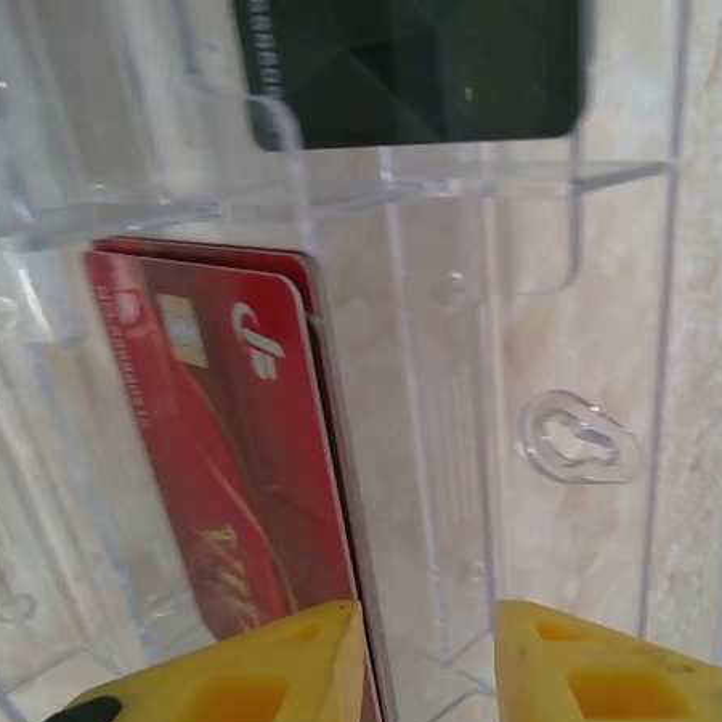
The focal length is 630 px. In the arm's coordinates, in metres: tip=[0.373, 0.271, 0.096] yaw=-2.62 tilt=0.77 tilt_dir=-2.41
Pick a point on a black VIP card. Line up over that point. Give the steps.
Black VIP card: pixel (371, 73)
Where the gripper would land: (183, 459)
Gap right in the image ≈ 0.000 m
Gap up in the image ≈ 0.076 m
Image right, in the arm's axes = (cos(yaw), sin(yaw)) = (cos(-2.62), sin(-2.62)) = (-0.867, -0.498)
Image up, in the arm's axes = (-sin(yaw), cos(yaw)) = (0.498, -0.867)
Move = gap right × image right + gap up × image up = 0.000 × (-0.867, -0.498) + 0.076 × (0.498, -0.867) = (0.038, -0.066) m
Target = tip + move = (0.373, 0.271) + (0.038, -0.066) = (0.411, 0.205) m
Length of the move = √(0.038² + (-0.066)²) = 0.076 m
Lined up to begin with (within 0.02 m)? 0.076 ≥ 0.02, so no
